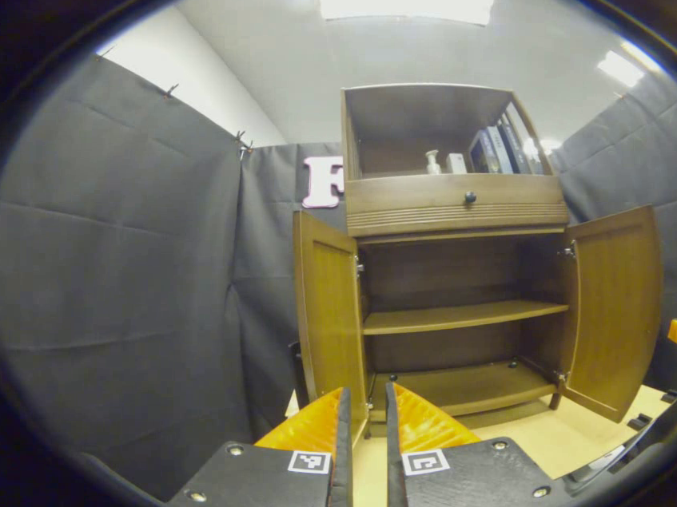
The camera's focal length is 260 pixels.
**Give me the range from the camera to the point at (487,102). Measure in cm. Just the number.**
67.5

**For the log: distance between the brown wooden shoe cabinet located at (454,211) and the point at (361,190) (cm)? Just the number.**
22.7

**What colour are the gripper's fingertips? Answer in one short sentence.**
The fingertips are orange and black.

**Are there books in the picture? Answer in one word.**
Yes

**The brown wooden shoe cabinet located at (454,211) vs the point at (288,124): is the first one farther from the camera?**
no

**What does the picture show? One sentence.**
A two-fingered gripper faces a brown wooden cabinet with its doors open, with dark curtains hanging around it.

